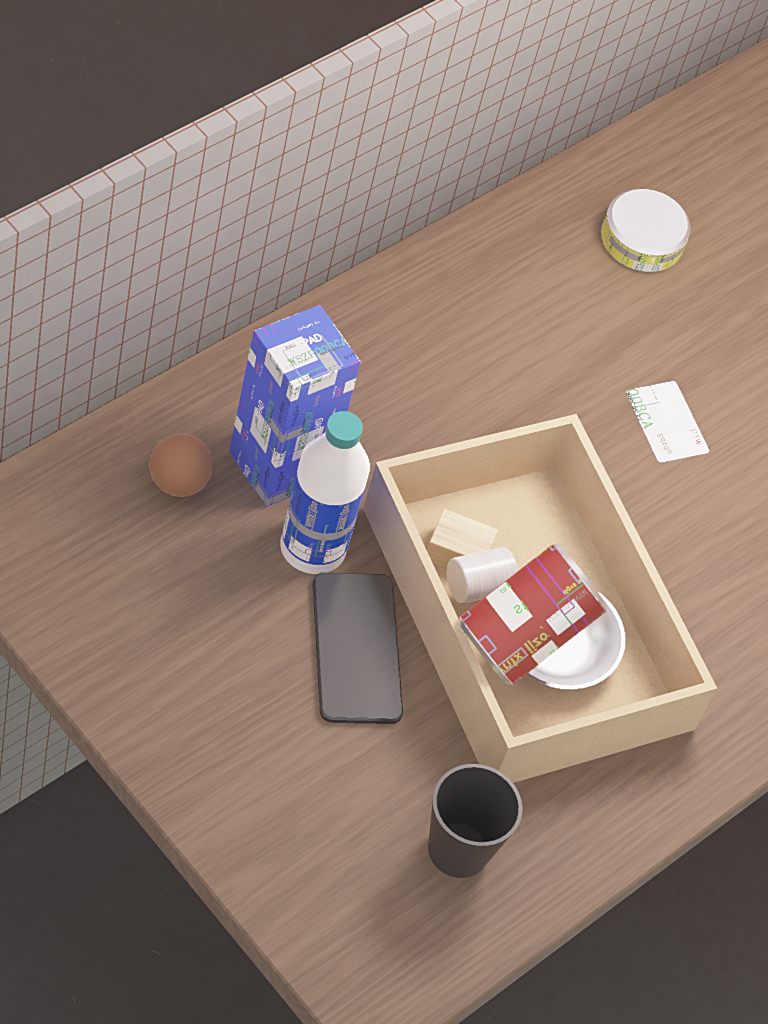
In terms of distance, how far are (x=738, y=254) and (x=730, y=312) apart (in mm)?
77

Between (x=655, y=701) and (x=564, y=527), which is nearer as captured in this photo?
(x=655, y=701)

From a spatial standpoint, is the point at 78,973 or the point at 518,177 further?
the point at 78,973

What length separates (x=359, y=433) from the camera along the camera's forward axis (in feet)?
7.122

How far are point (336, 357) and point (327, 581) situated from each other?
0.694ft

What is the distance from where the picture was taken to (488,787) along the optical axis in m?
2.147

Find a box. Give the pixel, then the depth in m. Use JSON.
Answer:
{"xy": [289, 397], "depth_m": 2.205}

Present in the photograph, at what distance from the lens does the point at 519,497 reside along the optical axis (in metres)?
2.390

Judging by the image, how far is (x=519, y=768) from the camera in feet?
7.230

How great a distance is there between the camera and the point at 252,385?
7.426 feet

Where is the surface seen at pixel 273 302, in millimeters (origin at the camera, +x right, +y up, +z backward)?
(-111, 211, -2601)

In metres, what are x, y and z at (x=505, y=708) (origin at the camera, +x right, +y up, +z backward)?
(0.106, -0.172, -2.262)

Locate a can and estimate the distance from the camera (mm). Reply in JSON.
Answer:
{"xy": [532, 614], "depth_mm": 2174}

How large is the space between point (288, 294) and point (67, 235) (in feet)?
1.360

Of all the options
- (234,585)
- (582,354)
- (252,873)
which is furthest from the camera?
(582,354)

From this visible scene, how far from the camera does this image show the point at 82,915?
3.069m

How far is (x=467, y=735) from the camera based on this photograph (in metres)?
2.241

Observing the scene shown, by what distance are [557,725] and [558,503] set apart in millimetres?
287

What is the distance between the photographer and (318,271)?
2.618 meters
